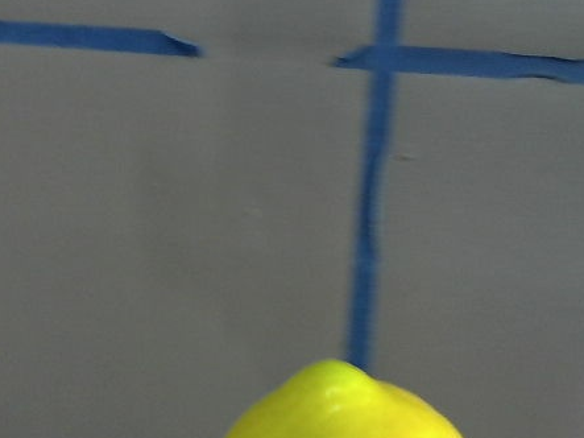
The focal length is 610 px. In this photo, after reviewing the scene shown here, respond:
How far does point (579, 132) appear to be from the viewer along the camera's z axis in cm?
22.2

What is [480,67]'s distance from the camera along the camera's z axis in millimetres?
228

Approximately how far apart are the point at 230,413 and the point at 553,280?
138 mm

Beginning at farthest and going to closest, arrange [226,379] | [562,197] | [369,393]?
[226,379]
[562,197]
[369,393]

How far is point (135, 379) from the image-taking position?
0.26 metres

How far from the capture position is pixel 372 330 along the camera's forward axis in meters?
0.24

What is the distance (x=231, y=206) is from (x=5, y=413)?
14.3cm

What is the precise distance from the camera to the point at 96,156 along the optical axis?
0.857 ft

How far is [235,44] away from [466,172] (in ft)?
0.34

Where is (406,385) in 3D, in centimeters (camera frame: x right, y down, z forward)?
(4.5, 6.5, 23.8)

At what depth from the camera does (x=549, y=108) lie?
0.735 ft

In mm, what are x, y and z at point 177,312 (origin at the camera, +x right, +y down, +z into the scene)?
(-48, 39, 257)

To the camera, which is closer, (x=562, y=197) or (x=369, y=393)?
(x=369, y=393)

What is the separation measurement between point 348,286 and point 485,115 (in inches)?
3.29

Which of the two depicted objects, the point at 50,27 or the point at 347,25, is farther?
the point at 50,27

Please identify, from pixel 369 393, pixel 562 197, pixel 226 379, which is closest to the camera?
pixel 369 393

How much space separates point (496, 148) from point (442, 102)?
0.03 metres

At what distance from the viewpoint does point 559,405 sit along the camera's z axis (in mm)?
228

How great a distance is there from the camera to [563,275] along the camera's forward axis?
0.742ft

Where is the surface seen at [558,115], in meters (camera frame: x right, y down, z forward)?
(0.097, -0.038, 0.223)

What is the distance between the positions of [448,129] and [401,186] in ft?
0.09

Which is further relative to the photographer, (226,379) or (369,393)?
(226,379)

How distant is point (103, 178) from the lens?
0.26 m
